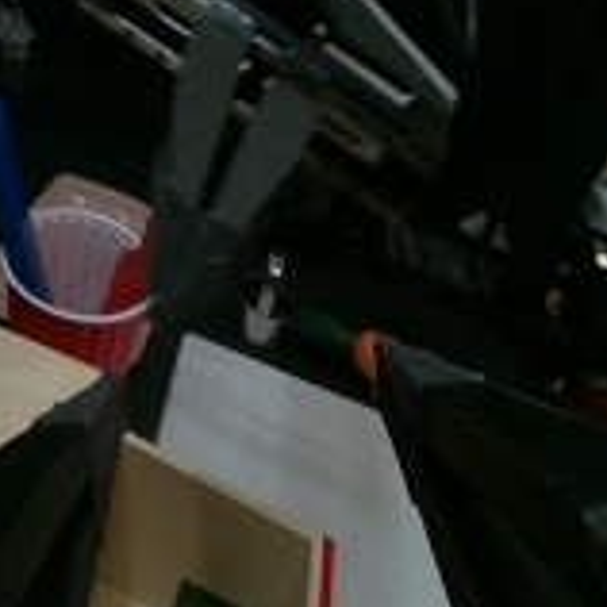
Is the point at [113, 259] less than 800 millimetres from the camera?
yes
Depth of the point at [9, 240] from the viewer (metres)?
around 0.309 metres
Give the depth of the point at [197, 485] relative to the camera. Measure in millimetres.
around 281 millimetres
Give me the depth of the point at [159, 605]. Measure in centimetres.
around 30.5 centimetres
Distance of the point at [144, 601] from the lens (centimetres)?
around 30.5 centimetres
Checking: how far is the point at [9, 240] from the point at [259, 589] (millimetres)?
around 190 millimetres
